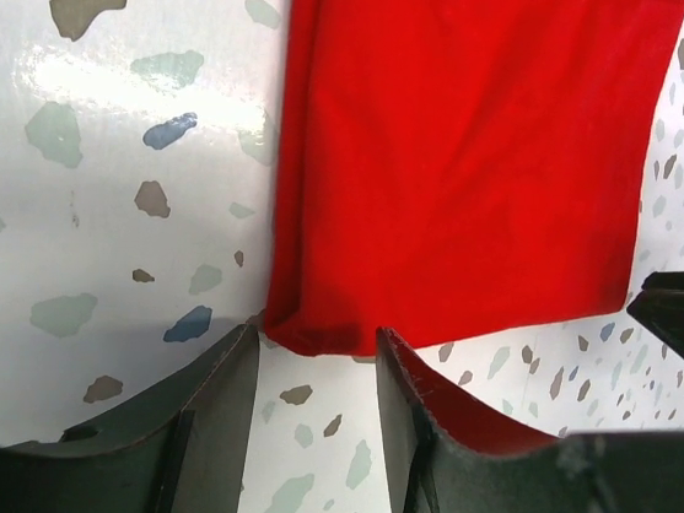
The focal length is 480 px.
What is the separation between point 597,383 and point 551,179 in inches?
6.71

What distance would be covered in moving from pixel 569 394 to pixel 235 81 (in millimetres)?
278

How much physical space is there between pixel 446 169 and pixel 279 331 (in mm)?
92

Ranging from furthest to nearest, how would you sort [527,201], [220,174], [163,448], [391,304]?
[527,201], [391,304], [220,174], [163,448]

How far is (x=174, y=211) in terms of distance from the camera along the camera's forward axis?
0.136m

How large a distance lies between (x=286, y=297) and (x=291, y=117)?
58 millimetres

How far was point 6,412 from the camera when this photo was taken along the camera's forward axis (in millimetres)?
122

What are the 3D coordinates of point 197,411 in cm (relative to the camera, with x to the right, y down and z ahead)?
(-2.5, 2.7, 8.3)

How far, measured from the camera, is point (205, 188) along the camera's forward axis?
0.459 feet

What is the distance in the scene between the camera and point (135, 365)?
0.454 ft

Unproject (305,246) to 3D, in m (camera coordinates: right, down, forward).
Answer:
(-0.012, -0.003, 0.151)

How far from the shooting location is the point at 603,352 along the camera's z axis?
320mm

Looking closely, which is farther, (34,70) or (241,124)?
(241,124)

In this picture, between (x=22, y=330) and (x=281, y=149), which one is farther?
(x=281, y=149)

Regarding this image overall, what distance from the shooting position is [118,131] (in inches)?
4.87

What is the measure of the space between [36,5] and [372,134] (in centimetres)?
9.7

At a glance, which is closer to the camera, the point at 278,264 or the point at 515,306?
the point at 278,264

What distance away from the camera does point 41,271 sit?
120 mm

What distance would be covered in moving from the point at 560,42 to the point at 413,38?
0.303 feet

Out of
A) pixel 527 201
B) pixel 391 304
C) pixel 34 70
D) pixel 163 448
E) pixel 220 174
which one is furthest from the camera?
pixel 527 201

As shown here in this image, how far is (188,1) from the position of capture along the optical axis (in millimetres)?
127

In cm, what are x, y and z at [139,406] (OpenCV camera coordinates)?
(-3.6, 2.7, 8.4)

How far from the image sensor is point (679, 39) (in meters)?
0.294
